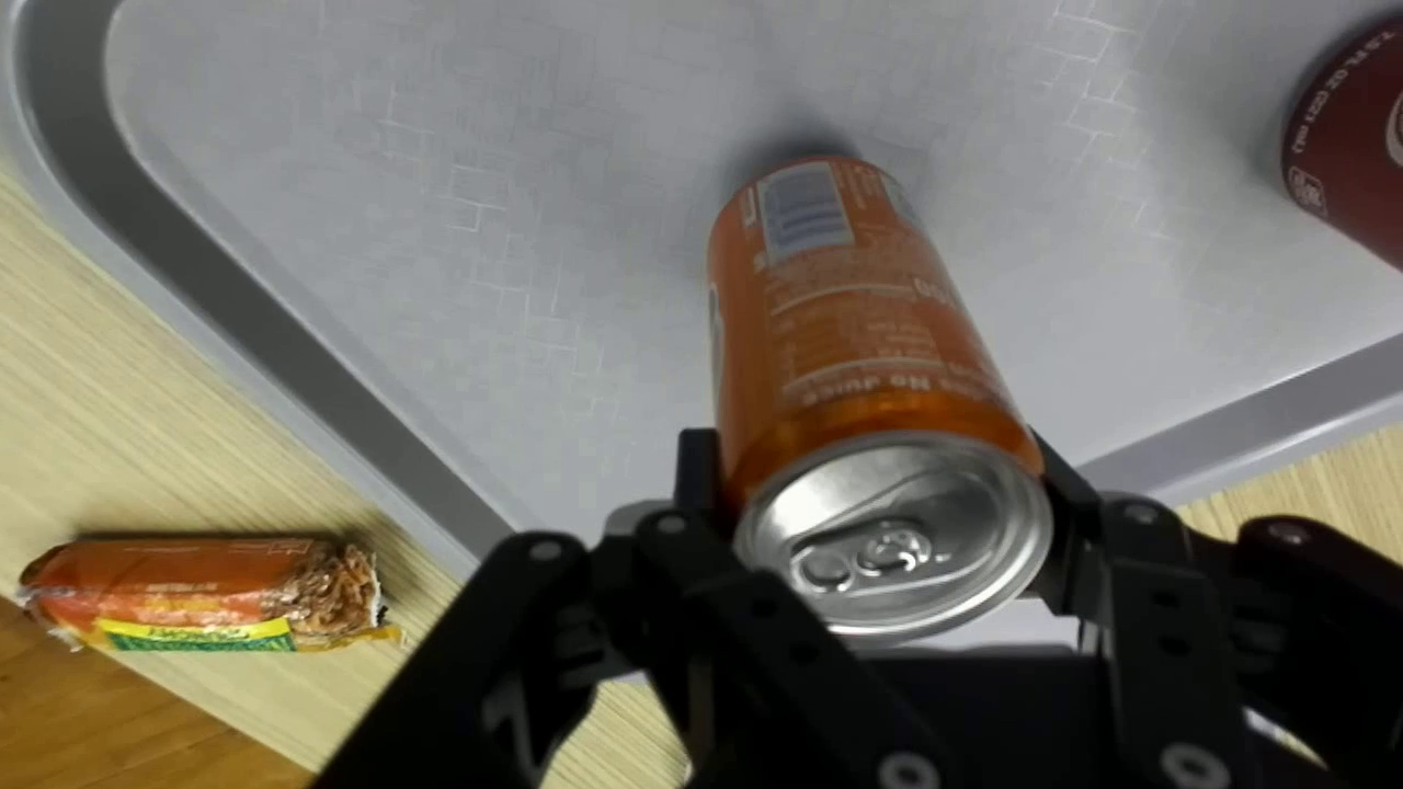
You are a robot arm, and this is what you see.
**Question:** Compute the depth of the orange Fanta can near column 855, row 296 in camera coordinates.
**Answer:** ~14.1 centimeters

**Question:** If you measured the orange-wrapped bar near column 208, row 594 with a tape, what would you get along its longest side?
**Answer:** ~12.3 centimeters

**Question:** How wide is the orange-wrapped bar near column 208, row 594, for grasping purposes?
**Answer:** ~4.2 centimeters

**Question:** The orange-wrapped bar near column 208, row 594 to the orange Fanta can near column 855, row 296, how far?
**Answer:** ~25.6 centimeters

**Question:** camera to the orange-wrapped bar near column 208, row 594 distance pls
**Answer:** ~27.9 centimeters

